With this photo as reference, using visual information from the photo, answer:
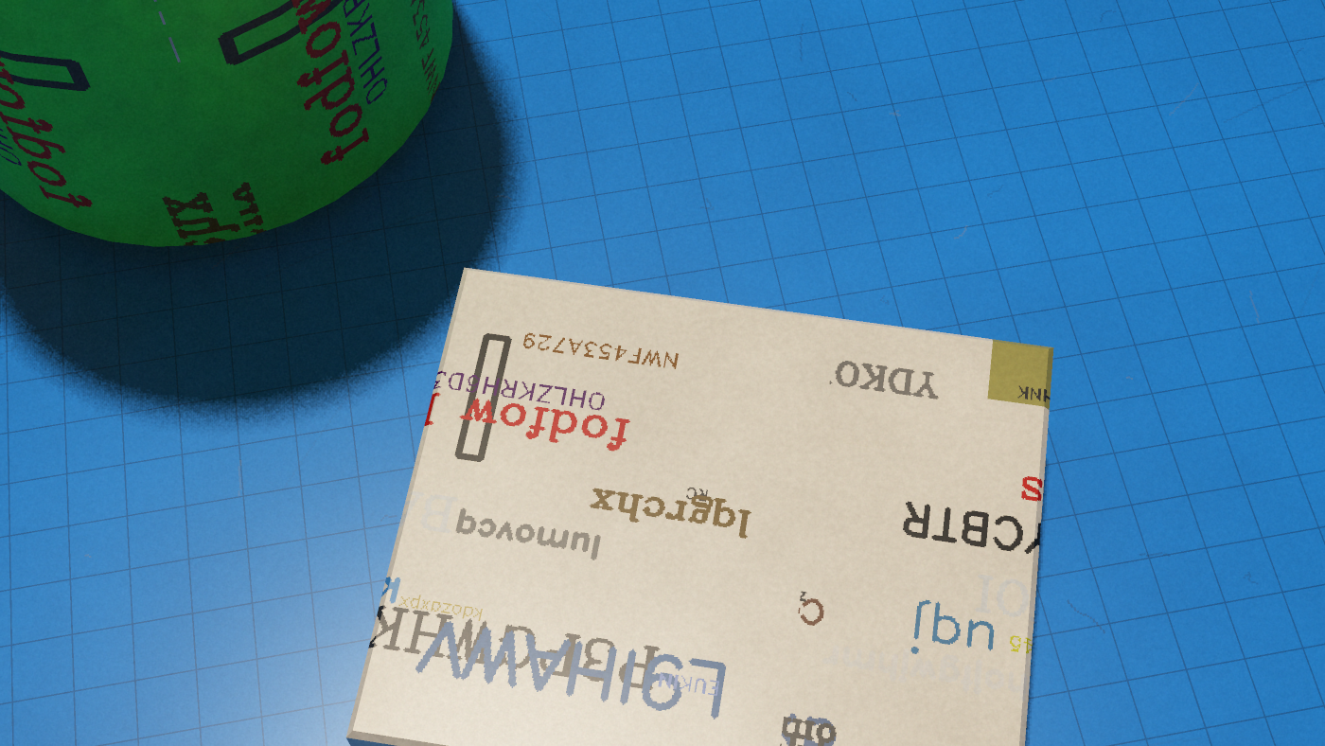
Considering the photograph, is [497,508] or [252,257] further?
[252,257]

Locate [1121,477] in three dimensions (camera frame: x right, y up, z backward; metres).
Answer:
(0.068, -0.015, -0.271)

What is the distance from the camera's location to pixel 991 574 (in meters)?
0.236

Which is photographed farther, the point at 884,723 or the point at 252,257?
the point at 252,257

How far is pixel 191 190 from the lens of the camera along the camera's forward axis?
0.272m

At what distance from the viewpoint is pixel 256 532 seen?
0.269 meters

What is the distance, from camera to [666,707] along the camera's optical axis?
22.8 centimetres

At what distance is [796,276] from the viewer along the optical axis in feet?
0.946

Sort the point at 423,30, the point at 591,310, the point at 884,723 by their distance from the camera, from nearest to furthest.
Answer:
the point at 884,723
the point at 591,310
the point at 423,30

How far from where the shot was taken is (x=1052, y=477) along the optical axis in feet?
0.890

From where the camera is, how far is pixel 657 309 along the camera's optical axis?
0.255 m

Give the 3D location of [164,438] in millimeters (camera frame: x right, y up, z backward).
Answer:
(-75, -10, -276)

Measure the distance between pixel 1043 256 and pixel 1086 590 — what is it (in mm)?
56

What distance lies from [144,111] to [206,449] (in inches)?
2.06

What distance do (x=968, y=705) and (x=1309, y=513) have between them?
0.073 meters

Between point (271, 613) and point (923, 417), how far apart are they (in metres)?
0.097

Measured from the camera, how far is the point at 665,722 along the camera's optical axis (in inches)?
8.94

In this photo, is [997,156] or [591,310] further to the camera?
[997,156]

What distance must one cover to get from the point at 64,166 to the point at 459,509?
8.2 centimetres

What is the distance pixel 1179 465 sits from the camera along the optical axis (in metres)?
0.272

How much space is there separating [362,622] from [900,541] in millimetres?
79

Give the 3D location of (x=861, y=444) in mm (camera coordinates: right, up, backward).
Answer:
(27, -10, -245)

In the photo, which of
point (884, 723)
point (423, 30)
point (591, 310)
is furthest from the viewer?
point (423, 30)
